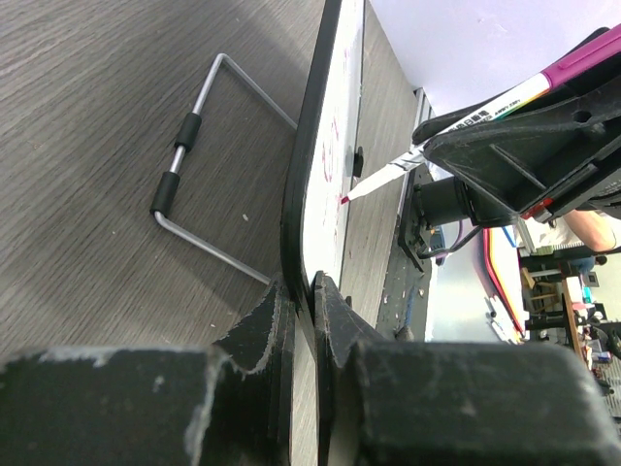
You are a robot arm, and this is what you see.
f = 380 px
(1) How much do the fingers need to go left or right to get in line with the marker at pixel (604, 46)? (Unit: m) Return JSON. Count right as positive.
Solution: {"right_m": 0.155}
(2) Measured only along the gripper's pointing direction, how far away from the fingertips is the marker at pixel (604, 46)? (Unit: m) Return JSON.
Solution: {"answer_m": 0.116}
